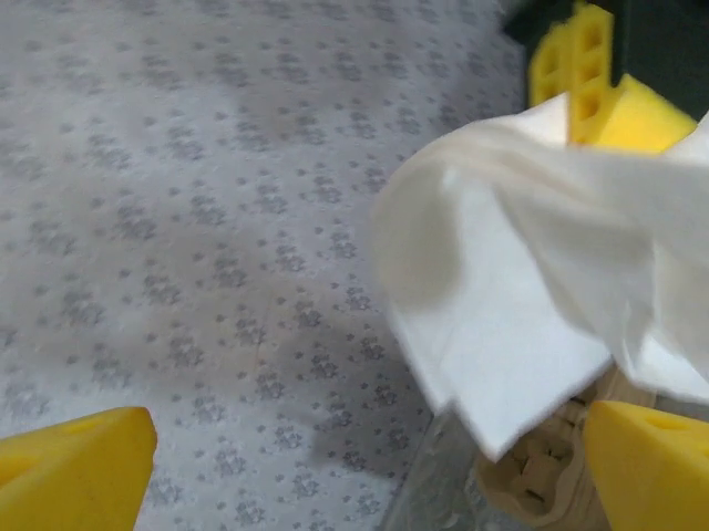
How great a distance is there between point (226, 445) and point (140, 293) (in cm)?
24.0

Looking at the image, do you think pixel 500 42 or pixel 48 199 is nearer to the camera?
pixel 48 199

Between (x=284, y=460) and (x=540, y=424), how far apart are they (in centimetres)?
37.7

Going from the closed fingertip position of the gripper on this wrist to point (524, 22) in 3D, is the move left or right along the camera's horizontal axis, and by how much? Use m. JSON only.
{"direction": "right", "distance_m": 0.073}

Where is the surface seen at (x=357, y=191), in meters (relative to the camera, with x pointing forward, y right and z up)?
(0.668, -0.004, 0.114)

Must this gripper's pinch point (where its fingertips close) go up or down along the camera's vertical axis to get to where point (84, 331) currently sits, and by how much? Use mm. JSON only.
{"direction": "down", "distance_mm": 42}

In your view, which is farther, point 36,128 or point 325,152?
point 325,152

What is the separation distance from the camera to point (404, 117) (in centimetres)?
69.9

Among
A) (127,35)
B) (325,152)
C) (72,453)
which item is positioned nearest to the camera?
(72,453)

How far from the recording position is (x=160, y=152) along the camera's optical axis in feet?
1.747

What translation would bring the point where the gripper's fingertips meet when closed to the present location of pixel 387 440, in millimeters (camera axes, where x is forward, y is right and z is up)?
(638, 45, -260)

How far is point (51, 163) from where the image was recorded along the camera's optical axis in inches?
18.93

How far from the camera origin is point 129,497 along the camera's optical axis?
0.087 meters

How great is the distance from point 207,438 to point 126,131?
0.408 metres

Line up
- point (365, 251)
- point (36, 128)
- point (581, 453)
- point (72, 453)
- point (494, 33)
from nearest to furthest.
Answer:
point (72, 453)
point (581, 453)
point (36, 128)
point (365, 251)
point (494, 33)

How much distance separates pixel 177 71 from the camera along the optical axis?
535mm

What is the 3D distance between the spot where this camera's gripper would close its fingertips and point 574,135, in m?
0.132

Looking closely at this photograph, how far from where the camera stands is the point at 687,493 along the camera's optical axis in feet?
0.213

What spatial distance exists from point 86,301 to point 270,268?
0.226 metres

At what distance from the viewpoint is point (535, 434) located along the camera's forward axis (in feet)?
1.531

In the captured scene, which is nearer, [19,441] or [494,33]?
[19,441]

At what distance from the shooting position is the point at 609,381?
1.388 ft

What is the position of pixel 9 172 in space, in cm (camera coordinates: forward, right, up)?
(46.4, -37.8, 10.2)

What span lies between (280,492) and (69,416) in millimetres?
309

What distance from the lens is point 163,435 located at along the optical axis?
0.558m

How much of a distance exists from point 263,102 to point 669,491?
608 millimetres

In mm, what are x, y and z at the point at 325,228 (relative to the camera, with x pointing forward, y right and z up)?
(647, -52, 56)
